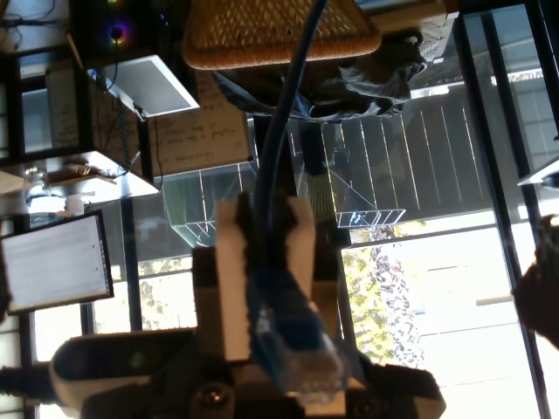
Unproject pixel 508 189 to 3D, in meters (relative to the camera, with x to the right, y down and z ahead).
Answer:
(1.102, -0.110, 2.553)

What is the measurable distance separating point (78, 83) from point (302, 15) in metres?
0.809

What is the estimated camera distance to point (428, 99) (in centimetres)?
290.4

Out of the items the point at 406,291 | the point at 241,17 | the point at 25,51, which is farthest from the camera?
the point at 406,291

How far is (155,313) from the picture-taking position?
9.617ft

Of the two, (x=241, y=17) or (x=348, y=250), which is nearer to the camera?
(x=241, y=17)

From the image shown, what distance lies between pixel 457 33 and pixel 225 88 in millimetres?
1296

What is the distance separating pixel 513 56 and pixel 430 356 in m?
1.543

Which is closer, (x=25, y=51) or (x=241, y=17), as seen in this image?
(x=241, y=17)

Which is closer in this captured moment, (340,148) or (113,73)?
(113,73)

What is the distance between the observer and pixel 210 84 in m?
2.476

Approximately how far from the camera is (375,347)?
2799 mm

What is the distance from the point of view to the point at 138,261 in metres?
2.947

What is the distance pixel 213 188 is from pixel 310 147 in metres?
0.544

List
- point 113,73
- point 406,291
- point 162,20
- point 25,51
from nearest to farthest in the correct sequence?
1. point 113,73
2. point 162,20
3. point 25,51
4. point 406,291

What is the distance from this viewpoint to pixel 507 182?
100.59 inches

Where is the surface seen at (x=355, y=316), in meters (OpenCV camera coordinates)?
(0.418, 0.551, 2.834)

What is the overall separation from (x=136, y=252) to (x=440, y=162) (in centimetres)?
172.9

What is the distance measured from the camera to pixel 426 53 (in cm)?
211.9

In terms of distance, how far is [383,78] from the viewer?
6.309ft

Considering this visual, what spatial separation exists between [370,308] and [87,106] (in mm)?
1787

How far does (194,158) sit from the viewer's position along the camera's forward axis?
97.04 inches

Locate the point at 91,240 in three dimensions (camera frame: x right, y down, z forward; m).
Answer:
(-0.717, 0.106, 2.058)
